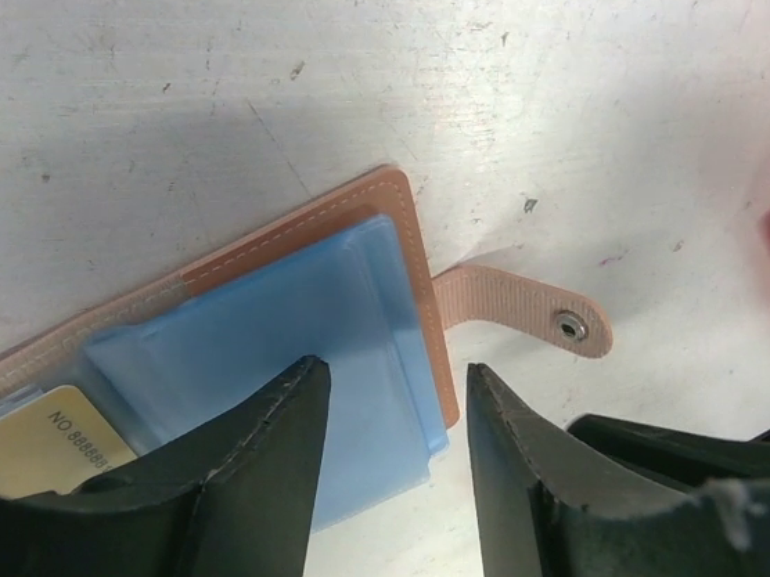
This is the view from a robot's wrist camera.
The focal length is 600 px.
As far as I can tell, the gold card is 13 centimetres from the camera.
To line up with the gold card, the gripper must shift left.
